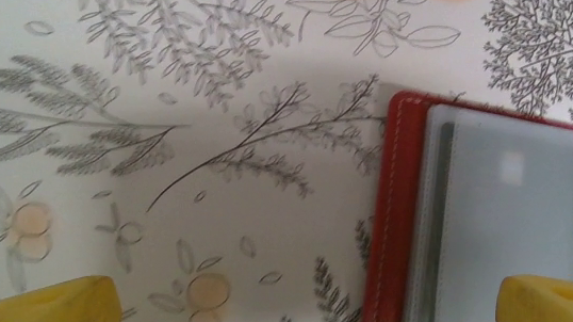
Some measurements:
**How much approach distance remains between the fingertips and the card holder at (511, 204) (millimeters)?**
approx. 51 millimeters

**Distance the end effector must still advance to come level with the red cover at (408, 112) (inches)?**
approx. 2.4 inches

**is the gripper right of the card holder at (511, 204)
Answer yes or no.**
no

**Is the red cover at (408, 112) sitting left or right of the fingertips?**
right

